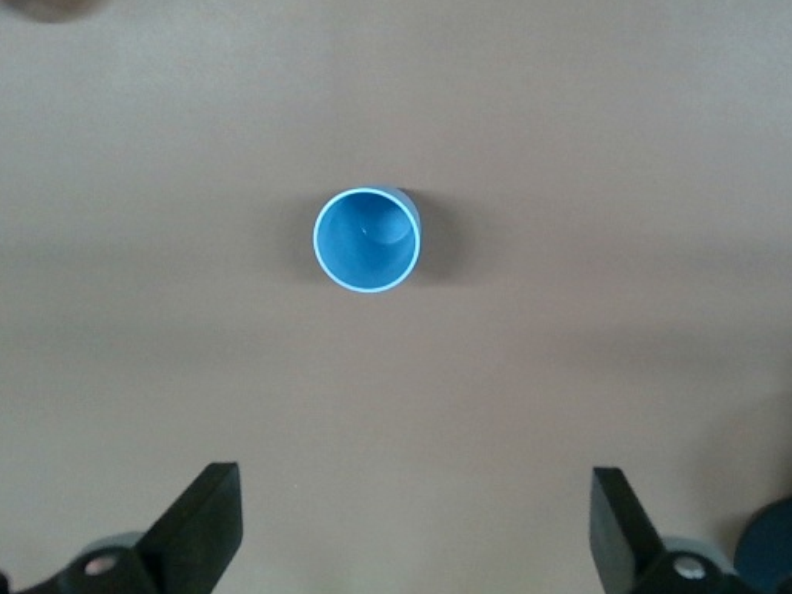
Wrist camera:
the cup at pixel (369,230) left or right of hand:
left
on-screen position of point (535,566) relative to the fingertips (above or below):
below
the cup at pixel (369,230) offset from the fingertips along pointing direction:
38.4 centimetres
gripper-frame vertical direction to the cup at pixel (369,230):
up
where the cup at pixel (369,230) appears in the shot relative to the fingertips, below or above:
above
